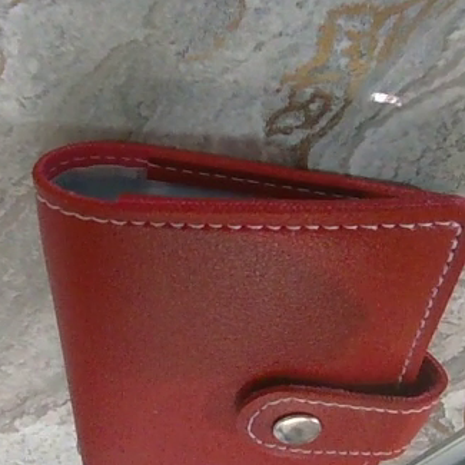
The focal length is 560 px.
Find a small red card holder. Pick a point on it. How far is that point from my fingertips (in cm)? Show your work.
Where the fingertips would meet: pixel (207, 398), depth ≈ 9.3 cm
Small red card holder: pixel (248, 315), depth ≈ 9.9 cm
Forward = object depth - fingertip depth = 9.9 - 9.3 = 0.6 cm
Right of the fingertips ≈ 0.7 cm
Down from the fingertips ≈ -1.3 cm
Distance = √(forward² + right² + down²) = √(0.6² + 0.7² + (-1.3)²) = 1.6 cm
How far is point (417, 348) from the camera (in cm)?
10.3
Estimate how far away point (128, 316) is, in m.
0.10
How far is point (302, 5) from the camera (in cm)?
8.6
